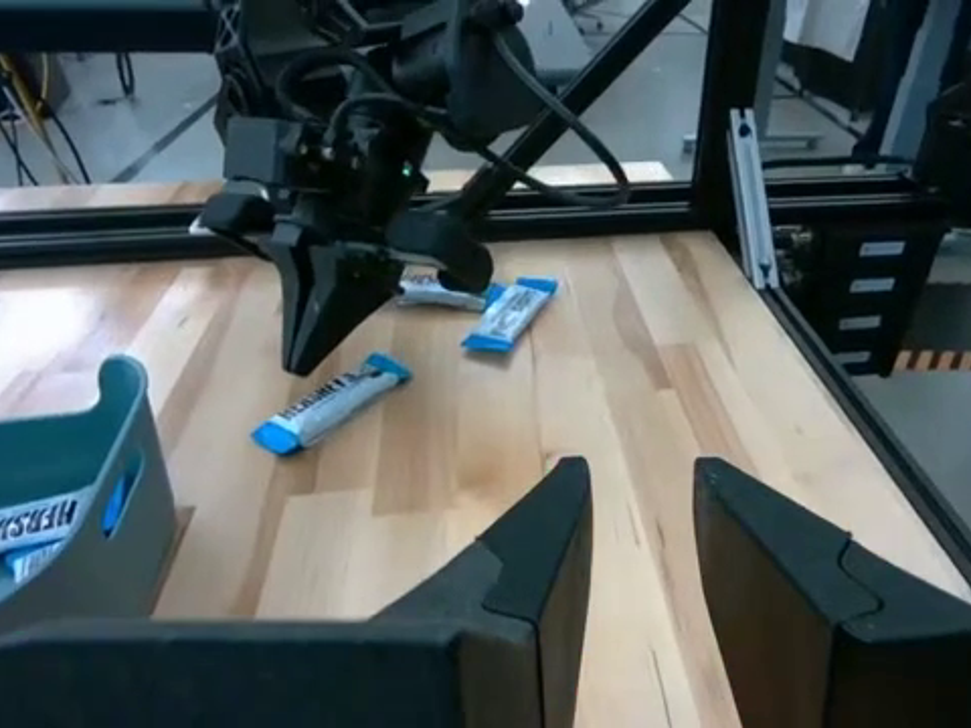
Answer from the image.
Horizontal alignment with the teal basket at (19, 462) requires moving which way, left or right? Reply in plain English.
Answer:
Compared with the jaws, the teal basket at (19, 462) is off to the left.
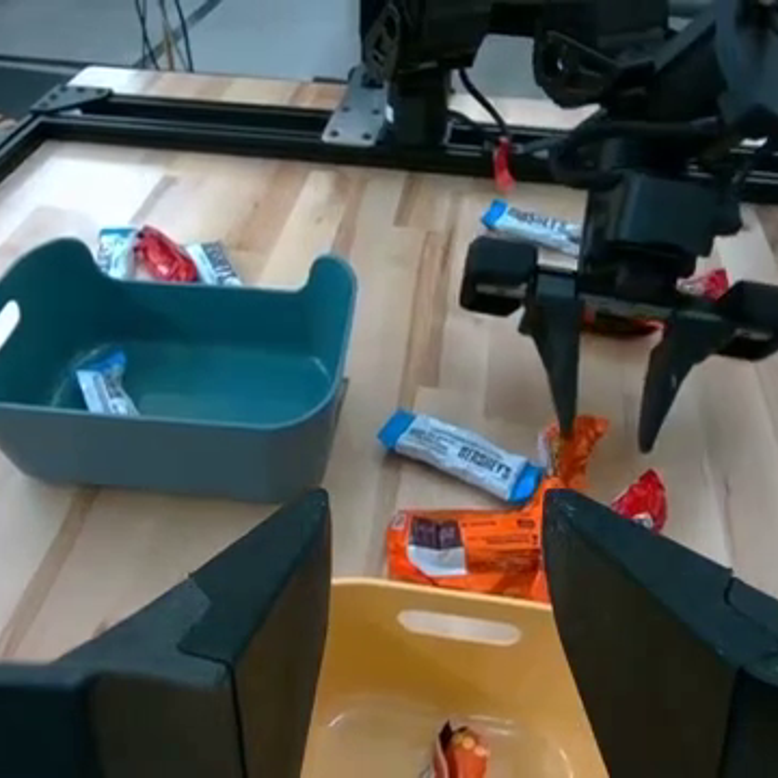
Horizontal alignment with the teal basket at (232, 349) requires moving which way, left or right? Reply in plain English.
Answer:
Compared with the jaws, the teal basket at (232, 349) is off to the left.
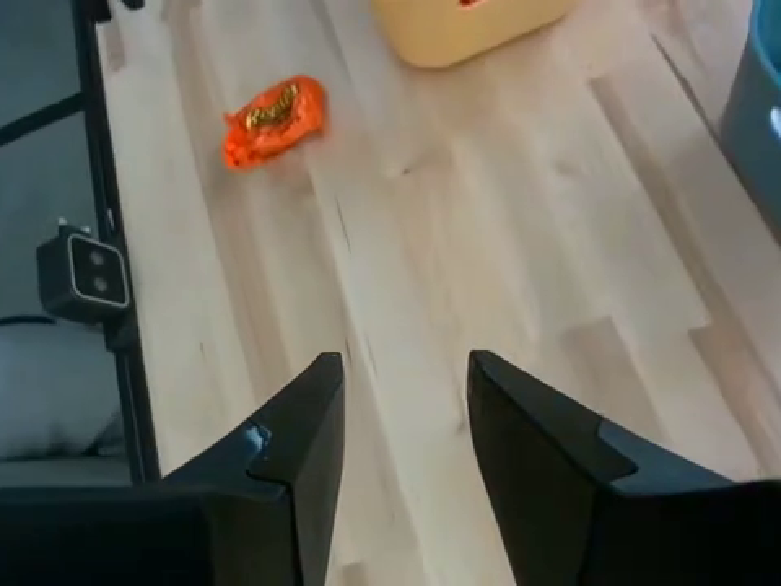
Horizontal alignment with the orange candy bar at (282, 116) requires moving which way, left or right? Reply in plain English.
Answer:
Compared with the jaws, the orange candy bar at (282, 116) is off to the left.
